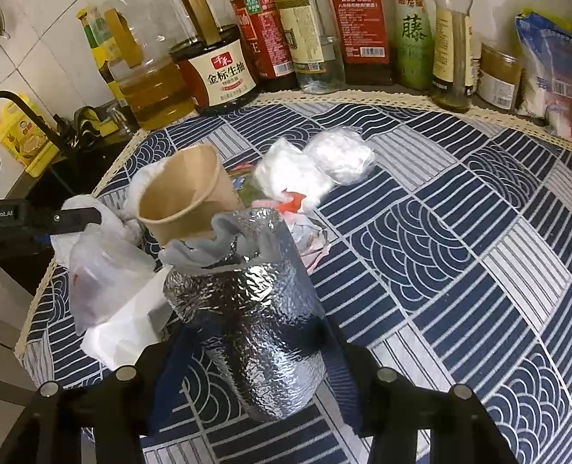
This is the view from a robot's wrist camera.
Depth to the point at x=380, y=41, please. -> ~267 mm.
What is the distance between the camera and the point at x=227, y=274? -> ~87 mm.
Quick one: depth of the point at x=239, y=404? -> ~141 mm.
